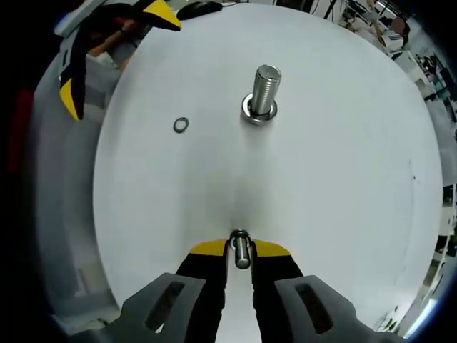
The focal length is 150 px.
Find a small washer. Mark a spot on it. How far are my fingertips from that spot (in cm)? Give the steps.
Where the fingertips would meet: pixel (238, 244), depth: about 12.5 cm
Small washer: pixel (181, 123), depth: about 15.6 cm
Ahead = object depth - fingertip depth = 15.6 - 12.5 = 3.1 cm
Right of the fingertips: about -6.2 cm
Down from the fingertips: about -11.9 cm
Straight-line distance = sqrt(ahead^2 + right^2 + down^2) = sqrt(3.1^2 + (-6.2)^2 + (-11.9)^2) = 13.8 cm
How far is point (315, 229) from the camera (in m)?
0.139
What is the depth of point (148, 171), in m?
0.151
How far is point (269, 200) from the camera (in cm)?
14.4
